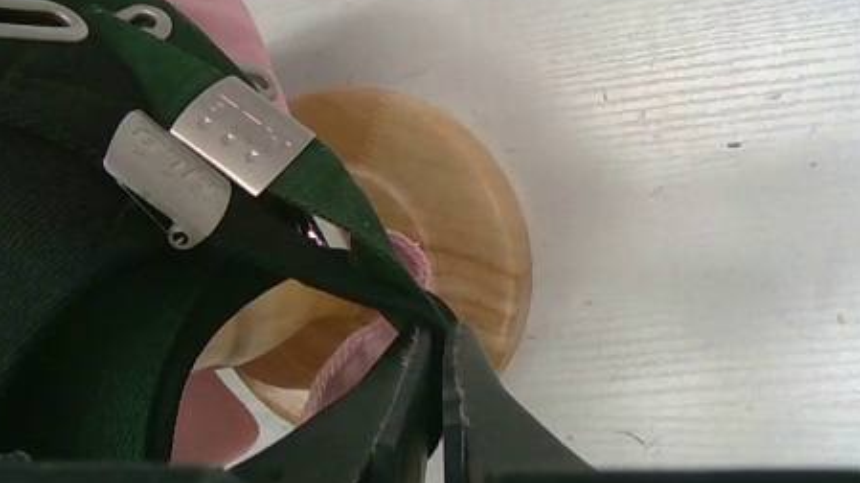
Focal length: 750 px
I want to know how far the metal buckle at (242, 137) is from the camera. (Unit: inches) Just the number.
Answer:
5.8
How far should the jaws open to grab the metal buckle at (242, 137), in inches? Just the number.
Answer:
0.9
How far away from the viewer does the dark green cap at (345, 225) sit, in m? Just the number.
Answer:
0.147
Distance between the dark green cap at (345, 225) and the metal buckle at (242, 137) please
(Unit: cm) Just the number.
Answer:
2.7
